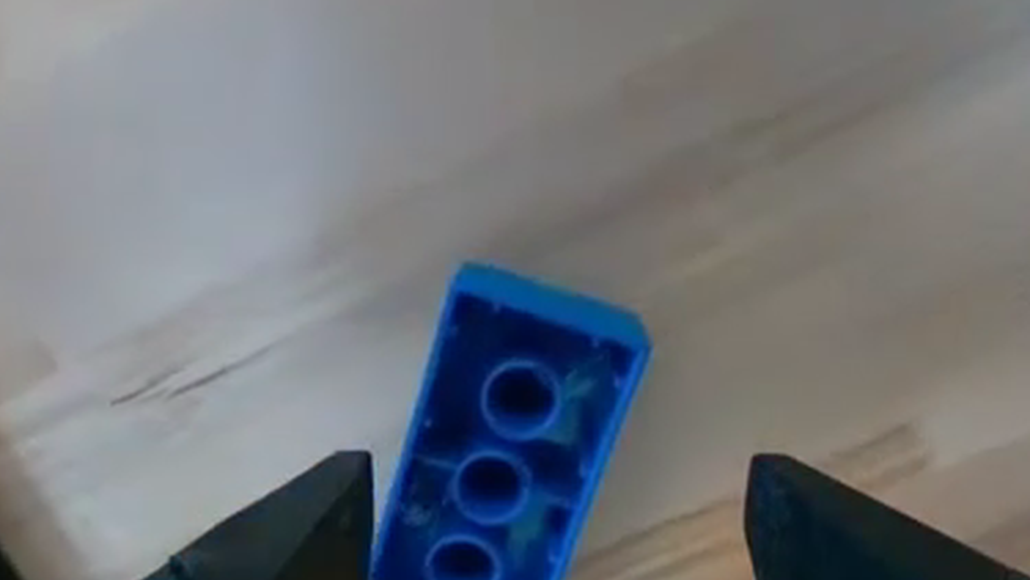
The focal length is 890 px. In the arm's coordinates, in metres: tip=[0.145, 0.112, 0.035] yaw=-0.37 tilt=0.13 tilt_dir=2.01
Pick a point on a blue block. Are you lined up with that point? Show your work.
Blue block: pixel (539, 350)
Where the gripper would land: (579, 402)
Error right in the image ≈ -0.006 m
Error up in the image ≈ 0.008 m
Image right, in the arm's axes = (cos(yaw), sin(yaw)) = (cos(-0.37), sin(-0.37)) = (0.932, -0.362)
Image up, in the arm's axes = (-sin(yaw), cos(yaw)) = (0.362, 0.932)
Move = error right × image right + error up × image up = -0.006 × (0.932, -0.362) + 0.008 × (0.362, 0.932) = (-0.003, 0.010) m
Goal = tip + move = (0.145, 0.112) + (-0.003, 0.010) = (0.142, 0.122) m
Length of the move = √((-0.003)² + 0.010²) = 0.010 m
Lined up (within 0.02 m)? 0.010 < 0.02, so yes
